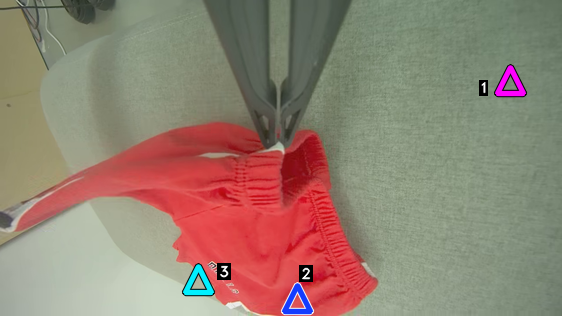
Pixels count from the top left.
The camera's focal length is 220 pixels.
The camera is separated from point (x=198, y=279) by 38.0 cm.
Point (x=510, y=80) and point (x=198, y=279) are 47.6 cm apart.
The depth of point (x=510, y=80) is 11.5 cm.
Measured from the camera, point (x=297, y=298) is 22.6 cm away.
